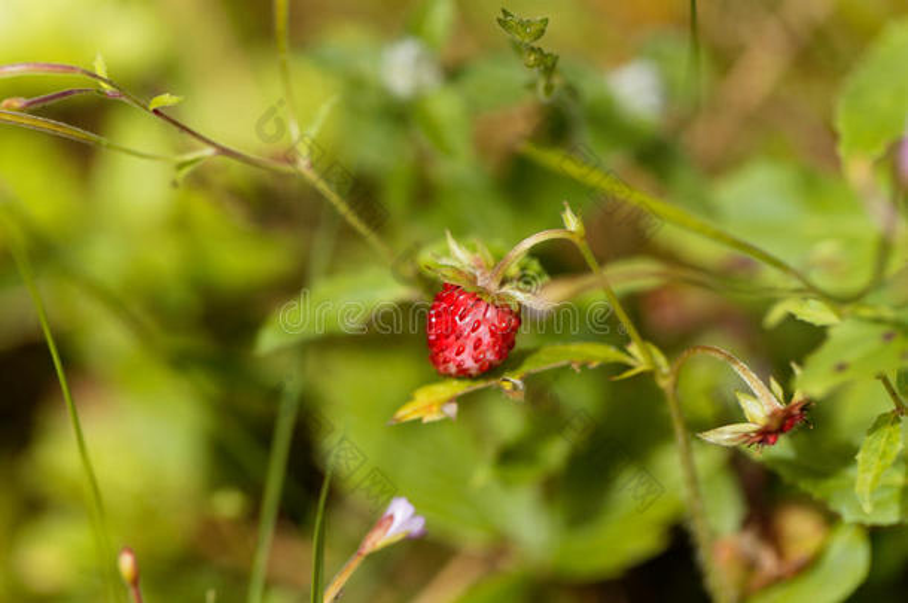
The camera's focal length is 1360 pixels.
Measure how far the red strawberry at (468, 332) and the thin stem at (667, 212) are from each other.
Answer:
Around 31 millimetres
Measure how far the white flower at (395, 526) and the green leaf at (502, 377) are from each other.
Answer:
Around 23 millimetres
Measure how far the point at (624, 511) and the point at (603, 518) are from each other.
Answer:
Around 5 millimetres
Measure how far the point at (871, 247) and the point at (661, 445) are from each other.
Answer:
Around 48 millimetres
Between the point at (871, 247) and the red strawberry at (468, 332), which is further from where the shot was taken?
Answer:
The point at (871, 247)
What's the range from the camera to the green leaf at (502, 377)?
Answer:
Around 169 millimetres
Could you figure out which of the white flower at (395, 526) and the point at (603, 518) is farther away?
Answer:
The point at (603, 518)
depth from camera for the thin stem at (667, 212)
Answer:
Around 173 millimetres
